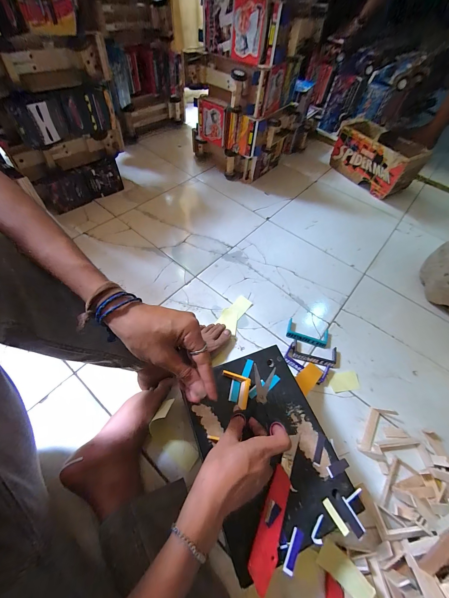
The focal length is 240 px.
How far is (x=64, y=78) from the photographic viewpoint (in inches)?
24.04

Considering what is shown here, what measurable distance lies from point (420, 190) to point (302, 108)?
62.5cm

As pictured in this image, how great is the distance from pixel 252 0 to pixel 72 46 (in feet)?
1.500

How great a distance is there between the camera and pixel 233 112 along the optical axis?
0.805 metres

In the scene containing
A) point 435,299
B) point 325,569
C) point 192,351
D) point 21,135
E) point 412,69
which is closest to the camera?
point 192,351

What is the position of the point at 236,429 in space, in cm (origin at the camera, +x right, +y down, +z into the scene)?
(1.8, 19.1, 34.9)

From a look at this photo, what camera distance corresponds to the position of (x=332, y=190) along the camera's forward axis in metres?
1.026

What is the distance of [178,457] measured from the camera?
47.7 centimetres

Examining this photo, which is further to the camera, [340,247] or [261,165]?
[261,165]

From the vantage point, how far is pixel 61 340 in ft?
0.988

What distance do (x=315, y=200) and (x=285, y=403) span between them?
86.8cm

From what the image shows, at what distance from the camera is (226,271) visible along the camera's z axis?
2.499ft

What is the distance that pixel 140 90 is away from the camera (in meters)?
0.997

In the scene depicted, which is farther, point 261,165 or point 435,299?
point 261,165

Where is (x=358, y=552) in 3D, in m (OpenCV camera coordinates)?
(0.230, 0.433, 0.408)

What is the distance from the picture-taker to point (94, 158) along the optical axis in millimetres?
802

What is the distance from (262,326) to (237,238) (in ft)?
1.152

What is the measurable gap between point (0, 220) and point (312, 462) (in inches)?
20.25

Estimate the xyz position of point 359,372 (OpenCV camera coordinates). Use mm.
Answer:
(337, 184, 597)

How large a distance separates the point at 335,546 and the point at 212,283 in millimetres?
611

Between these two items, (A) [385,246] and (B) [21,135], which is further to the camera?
(A) [385,246]

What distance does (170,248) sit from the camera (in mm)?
801

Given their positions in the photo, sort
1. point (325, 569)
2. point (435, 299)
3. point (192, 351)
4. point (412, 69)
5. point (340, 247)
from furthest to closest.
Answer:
1. point (412, 69)
2. point (340, 247)
3. point (435, 299)
4. point (325, 569)
5. point (192, 351)
